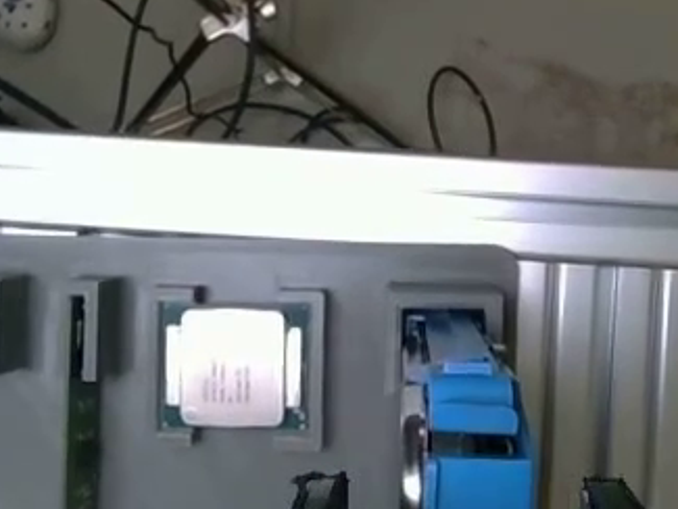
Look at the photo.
Guess how far the point at column 660, row 99 is from the lens. A rough figure will do. 112 cm.
Say the depth of the point at column 188, row 1. A rough figure will do. 119 cm.
Compare the depth of the square CPU chip @ column 234, row 366 and the point at column 459, row 428; which is closer to the camera? The point at column 459, row 428.
Can you tell how far the point at column 457, row 457 is from the camera? A rough figure will do. 15 cm.
Of the point at column 28, row 403 and the point at column 316, row 19, which has the smaller depth? The point at column 28, row 403.
How far away does the point at column 332, row 192 sit from the point where this was shot? A rough figure will do. 31 cm.
